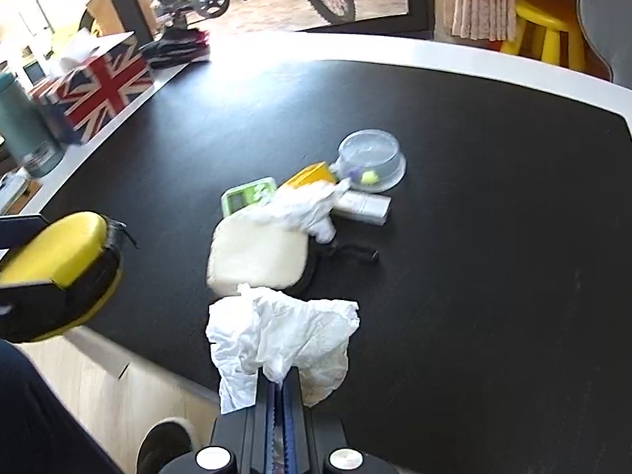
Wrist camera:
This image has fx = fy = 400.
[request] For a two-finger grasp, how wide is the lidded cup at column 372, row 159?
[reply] Roughly 5.9 cm.
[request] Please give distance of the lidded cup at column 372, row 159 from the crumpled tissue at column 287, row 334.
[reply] Roughly 23.8 cm.
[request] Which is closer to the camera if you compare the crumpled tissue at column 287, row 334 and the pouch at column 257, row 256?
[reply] The crumpled tissue.
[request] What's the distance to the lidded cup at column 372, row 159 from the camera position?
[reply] Roughly 31.1 cm.
